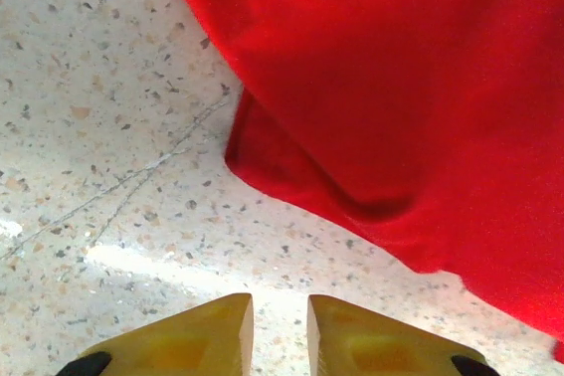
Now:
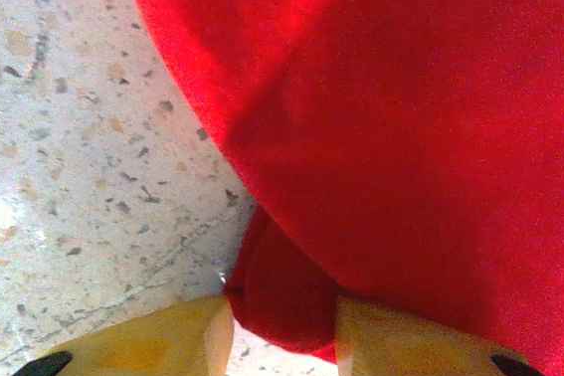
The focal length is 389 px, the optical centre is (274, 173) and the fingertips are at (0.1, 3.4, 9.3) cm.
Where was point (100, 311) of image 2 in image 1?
[144, 172]
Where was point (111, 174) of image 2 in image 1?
[148, 72]
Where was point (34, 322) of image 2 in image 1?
[101, 179]
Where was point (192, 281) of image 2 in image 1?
[203, 150]
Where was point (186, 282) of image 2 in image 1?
[199, 150]
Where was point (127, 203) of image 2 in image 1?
[159, 92]
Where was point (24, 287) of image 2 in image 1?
[95, 153]
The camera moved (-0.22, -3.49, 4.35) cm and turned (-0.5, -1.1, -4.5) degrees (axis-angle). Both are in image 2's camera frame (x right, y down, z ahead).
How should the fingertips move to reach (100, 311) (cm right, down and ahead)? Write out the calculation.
In image 1: (144, 172)
Lens distortion: small
Corrected for the turn = (144, 172) rotated by (0.5, 1.1, 4.5) degrees = (153, 159)
Disparity in y = 159 − 311 = -152 px
Pixels from centre = 159 − 173 = -14 px
Depth = (focal length × move down − pixels from centre × move ahead) ÷ disparity = (389 × (-3.49) − (-14) × 4.35) ÷ (-152) = (-1357.61 − (-60.9)) ÷ (-152) = -1296.71 ÷ (-152) = 8.5 cm
Right of the camera = (x − centre x) × depth ÷ focal length = (100 − 274) × 8.5 ÷ 389 = -3.8 cm
Down from the camera = (y − centre y) × depth ÷ focal length = (311 − 173) × 8.5 ÷ 389 = 3.0 cm
Offset = (right, down, depth) − fingertips = (-3.8, 3.0, 8.5) − (0.1, 3.4, 9.3) = (-3.9, -0.4, -0.8) cm
If I closed now, would that point be between the fingertips? maybe
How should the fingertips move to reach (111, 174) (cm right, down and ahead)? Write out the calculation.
In image 1: (148, 72)
Lens distortion: small
Corrected for the turn = (148, 72) rotated by (0.5, 1.1, 4.5) degrees = (164, 60)
Disparity in y = 60 − 174 = -114 px
Pixels from centre = 60 − 173 = -113 px
Depth = (focal length × move down − pixels from centre × move ahead) ÷ disparity = (389 × (-3.49) − (-113) × 4.35) ÷ (-114) = (-1357.61 − (-491.55)) ÷ (-114) = -866.06 ÷ (-114) = 7.6 cm
Right of the camera = (x − centre x) × depth ÷ focal length = (111 − 274) × 7.6 ÷ 389 = -3.2 cm
Down from the camera = (y − centre y) × depth ÷ focal length = (174 − 173) × 7.6 ÷ 389 = 0.0 cm
Offset = (right, down, depth) − fingertips = (-3.2, 0.0, 7.6) − (0.1, 3.4, 9.3) = (-3.3, -3.4, -1.7) cm
If I closed now, would that point be between the fingertips? no
